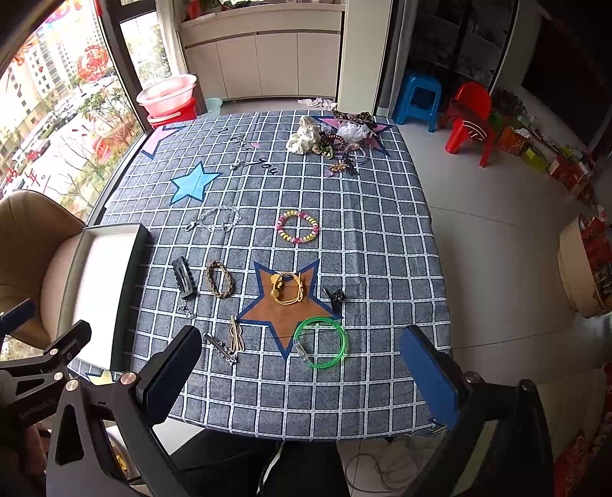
- Find out if point column 371, row 188 is farther than 30 centimetres from the camera
- yes
- Depth reading at point column 202, row 309? I need it in centimetres.
- 35.4 centimetres from the camera.
- Please determine whether point column 288, row 253 is closer to the camera than point column 226, row 93.
- yes
- Distance of point column 249, row 75 from the lens? I need it in centimetres.
- Point column 249, row 75 sits about 134.1 centimetres away.
- is point column 209, row 159 more distant from the lens than point column 196, row 305
- yes
- How far is it from point column 249, row 75 over to point column 202, row 309? I need it in centimetres.
- Around 179.5 centimetres.
